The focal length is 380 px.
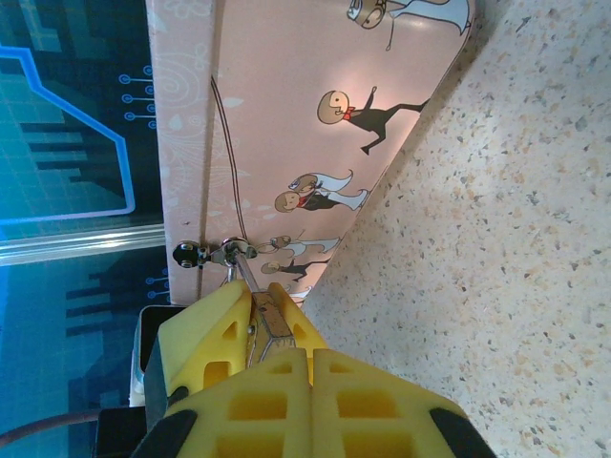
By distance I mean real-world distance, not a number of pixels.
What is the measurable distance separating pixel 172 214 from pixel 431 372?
139 millimetres

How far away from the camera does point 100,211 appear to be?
0.831 m

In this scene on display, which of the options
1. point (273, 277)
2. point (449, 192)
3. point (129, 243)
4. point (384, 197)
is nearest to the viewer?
point (449, 192)

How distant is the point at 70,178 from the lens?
73.7cm

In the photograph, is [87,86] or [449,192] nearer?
[449,192]

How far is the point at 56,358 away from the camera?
72.4 cm

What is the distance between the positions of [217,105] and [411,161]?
97 millimetres

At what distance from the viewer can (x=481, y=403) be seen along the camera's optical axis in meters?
0.151

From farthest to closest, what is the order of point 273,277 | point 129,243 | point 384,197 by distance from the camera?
point 129,243, point 273,277, point 384,197

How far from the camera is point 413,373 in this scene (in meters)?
0.191

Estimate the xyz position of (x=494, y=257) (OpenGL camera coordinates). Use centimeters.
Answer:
(6.9, -0.9, -13.8)

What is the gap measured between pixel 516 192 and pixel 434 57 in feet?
0.173

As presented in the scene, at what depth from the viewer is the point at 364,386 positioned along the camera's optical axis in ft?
0.237

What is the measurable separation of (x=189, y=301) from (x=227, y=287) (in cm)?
9.0

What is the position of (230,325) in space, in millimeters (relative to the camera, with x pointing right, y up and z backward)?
(-24, -30, -120)

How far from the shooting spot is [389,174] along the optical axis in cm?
19.1

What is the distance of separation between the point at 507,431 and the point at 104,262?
0.907m

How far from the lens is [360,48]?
10.6 centimetres

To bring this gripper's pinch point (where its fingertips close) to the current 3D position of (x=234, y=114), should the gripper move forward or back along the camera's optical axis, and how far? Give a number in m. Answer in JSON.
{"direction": "forward", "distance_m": 0.023}

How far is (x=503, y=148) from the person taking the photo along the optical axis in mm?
129

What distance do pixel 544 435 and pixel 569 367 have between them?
0.095 feet

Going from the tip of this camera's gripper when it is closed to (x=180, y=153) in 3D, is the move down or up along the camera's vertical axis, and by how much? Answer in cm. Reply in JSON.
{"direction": "up", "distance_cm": 6.1}

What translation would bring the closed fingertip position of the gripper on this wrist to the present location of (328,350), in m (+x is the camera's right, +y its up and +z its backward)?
(0.004, 0.007, 0.004)

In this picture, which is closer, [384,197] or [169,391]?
[169,391]

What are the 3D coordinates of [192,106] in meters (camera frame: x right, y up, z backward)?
(-0.034, 0.038, -0.111)

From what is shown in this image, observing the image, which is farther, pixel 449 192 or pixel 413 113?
pixel 449 192

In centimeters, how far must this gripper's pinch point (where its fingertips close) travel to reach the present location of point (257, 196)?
7.7
